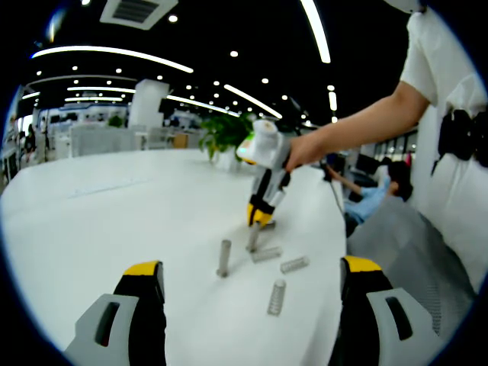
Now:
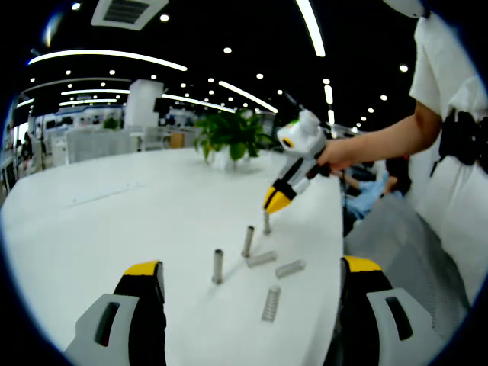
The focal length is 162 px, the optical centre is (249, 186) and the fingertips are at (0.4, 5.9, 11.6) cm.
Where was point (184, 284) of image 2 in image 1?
[187, 276]
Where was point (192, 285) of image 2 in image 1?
[196, 278]
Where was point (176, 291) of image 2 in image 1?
[180, 284]
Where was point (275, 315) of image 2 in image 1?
[281, 309]
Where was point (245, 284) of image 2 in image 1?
[250, 279]
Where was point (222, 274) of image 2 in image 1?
[227, 267]
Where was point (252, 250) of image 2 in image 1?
[257, 245]
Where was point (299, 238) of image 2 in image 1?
[303, 235]
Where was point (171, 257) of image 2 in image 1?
[173, 253]
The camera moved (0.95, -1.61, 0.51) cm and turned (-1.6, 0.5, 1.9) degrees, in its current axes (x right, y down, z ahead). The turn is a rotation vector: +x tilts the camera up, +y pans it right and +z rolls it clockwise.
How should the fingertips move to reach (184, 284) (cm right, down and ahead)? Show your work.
Match in image 1: (187, 276)
Lens distortion: too large to triangulate
Depth by eye ≈ 17.8 cm
Right of the camera ≈ -8.8 cm
Down from the camera ≈ 13.2 cm
Offset = (right, down, depth) - fingertips = (-8.8, 13.2, 17.8) - (0.4, 5.9, 11.6) = (-9.2, 7.3, 6.2) cm
Between the fingers? no
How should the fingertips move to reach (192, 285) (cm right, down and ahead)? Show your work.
Match in image 1: (196, 278)
Lens distortion: too large to triangulate
Depth by eye ≈ 18.0 cm
Right of the camera ≈ -7.7 cm
Down from the camera ≈ 13.4 cm
Offset = (right, down, depth) - fingertips = (-7.7, 13.4, 18.0) - (0.4, 5.9, 11.6) = (-8.1, 7.5, 6.4) cm
Between the fingers? no
